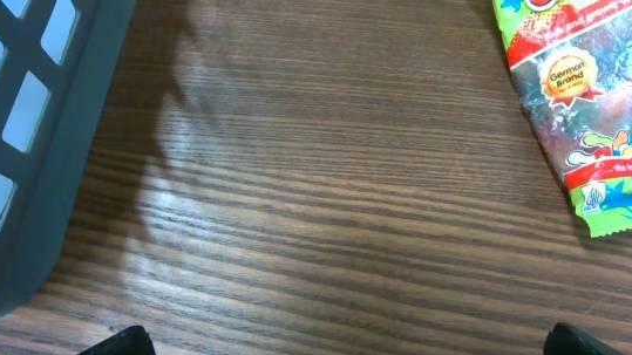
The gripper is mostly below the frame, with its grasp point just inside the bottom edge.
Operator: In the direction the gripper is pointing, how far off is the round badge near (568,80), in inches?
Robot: 4.6 in.
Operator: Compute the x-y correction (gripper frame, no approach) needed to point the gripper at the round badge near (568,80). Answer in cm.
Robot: 10.2 cm to the right; 5.0 cm up.
